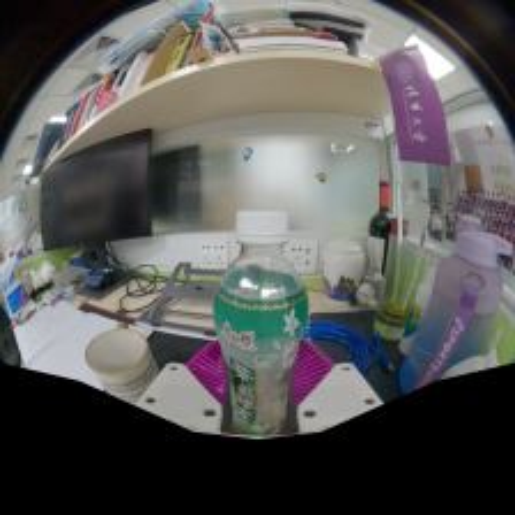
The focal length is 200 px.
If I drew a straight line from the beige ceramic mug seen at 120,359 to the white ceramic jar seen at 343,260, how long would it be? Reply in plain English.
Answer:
About 16.6 in, straight-line.
